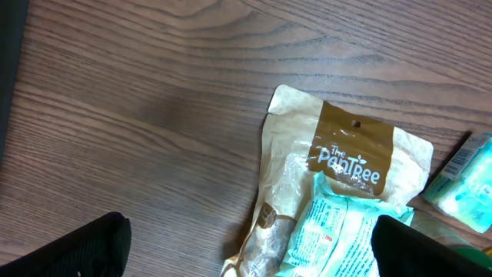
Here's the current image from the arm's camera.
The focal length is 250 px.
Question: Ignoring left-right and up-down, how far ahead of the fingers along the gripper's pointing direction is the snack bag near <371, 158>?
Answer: 11.0 cm

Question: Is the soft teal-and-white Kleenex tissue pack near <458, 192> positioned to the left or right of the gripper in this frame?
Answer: Right

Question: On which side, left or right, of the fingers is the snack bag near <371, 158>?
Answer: Right

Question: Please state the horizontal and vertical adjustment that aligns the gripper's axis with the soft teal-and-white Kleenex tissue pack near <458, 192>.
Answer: Right by 18.2 cm and down by 6.2 cm

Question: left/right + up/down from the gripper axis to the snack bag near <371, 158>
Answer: Right by 10.6 cm and down by 3.4 cm

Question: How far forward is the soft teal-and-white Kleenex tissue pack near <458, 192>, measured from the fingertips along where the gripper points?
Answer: 9.9 cm

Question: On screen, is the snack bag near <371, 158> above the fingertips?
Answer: Yes

